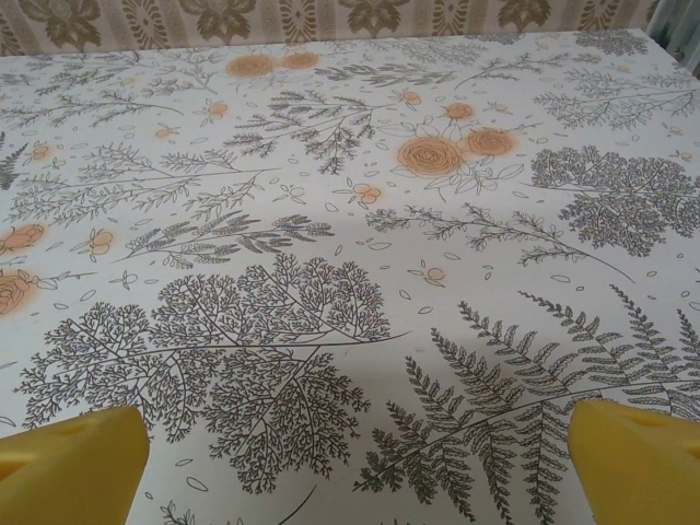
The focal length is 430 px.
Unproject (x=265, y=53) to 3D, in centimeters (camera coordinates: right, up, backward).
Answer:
(-7.5, 17.8, -36.2)

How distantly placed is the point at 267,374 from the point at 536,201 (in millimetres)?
170

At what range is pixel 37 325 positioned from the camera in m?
0.19

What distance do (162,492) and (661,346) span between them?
204 mm

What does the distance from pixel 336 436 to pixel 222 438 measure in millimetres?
43

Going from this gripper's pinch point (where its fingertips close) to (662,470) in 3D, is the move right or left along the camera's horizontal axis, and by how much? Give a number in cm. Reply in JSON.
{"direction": "right", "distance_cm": 4.8}

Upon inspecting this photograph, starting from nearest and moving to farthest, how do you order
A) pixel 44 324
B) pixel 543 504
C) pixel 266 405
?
pixel 543 504, pixel 266 405, pixel 44 324

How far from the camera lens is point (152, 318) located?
19.4 centimetres

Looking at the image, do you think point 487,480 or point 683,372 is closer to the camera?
point 487,480

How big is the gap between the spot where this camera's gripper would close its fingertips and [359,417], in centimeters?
7.3

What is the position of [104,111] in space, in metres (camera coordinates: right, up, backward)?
(-0.182, 0.111, -0.310)

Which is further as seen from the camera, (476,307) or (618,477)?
(476,307)

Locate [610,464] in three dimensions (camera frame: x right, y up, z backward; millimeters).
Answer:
(49, -39, -81)

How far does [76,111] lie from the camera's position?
311 millimetres

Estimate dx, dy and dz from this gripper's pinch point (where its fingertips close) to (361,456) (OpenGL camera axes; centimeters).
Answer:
(0.2, -3.5, -6.0)

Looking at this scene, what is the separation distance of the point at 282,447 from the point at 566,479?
0.329 feet

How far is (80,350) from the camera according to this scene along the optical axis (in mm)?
184

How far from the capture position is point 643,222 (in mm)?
224

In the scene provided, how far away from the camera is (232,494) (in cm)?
14.6

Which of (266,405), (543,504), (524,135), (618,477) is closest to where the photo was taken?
(618,477)

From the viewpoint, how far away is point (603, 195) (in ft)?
0.78

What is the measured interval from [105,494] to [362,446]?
0.09 m

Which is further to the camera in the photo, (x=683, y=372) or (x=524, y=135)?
(x=524, y=135)

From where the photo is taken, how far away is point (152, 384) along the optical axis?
173 mm

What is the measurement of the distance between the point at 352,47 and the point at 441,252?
0.24 m

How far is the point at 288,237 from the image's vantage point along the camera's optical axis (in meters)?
0.22

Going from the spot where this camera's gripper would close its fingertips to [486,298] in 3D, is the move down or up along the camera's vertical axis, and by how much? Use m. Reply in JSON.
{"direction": "up", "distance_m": 0.019}
